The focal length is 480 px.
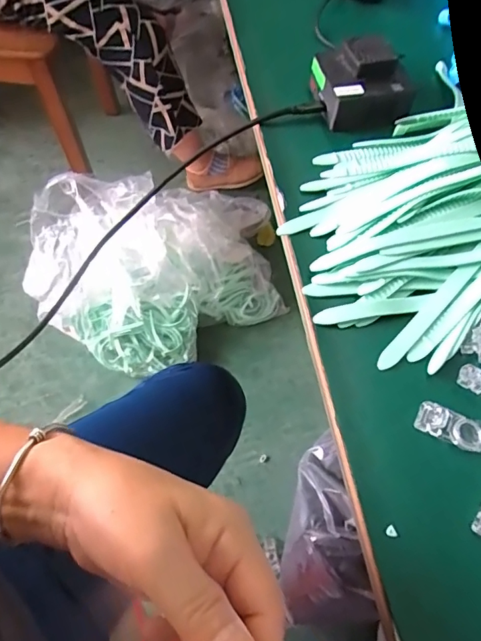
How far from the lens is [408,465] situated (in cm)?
31.0

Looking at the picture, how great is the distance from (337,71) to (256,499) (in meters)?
0.812

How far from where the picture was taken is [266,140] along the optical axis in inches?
16.95

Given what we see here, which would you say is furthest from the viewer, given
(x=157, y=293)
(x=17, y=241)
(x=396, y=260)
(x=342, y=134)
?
(x=17, y=241)

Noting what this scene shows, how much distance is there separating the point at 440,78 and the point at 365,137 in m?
0.131

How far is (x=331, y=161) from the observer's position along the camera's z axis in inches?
16.62

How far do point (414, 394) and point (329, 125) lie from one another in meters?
0.259

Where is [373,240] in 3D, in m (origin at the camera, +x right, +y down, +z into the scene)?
(0.100, -0.061, 0.363)

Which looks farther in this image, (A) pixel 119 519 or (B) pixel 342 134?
(B) pixel 342 134

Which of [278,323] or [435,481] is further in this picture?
[278,323]

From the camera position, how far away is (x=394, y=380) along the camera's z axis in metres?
0.325

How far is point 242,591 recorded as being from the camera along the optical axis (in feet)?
0.650

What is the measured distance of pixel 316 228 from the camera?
37.9 centimetres

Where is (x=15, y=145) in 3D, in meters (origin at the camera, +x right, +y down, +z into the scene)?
(-0.661, -0.514, 1.412)

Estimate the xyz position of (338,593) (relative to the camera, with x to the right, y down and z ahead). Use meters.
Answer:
(0.164, 0.456, 0.805)

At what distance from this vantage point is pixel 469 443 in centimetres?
30.0

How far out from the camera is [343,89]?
1.364ft

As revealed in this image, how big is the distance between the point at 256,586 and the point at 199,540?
0.097ft

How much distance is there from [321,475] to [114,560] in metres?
0.743

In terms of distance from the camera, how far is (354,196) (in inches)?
15.47

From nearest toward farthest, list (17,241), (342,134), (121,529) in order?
(121,529)
(342,134)
(17,241)

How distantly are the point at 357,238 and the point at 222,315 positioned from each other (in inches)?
31.68

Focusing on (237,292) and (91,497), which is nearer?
(91,497)
